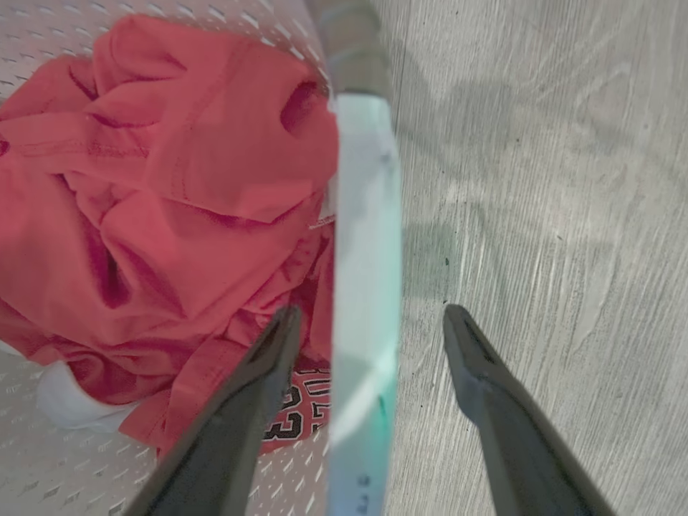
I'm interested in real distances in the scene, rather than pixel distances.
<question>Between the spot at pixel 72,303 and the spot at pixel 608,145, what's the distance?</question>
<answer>31.0 centimeters.</answer>
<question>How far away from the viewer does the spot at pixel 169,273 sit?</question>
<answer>16.8 centimeters.</answer>
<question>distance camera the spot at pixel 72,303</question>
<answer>18.3 centimeters.</answer>
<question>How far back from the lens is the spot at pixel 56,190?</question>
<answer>17.3 centimeters.</answer>
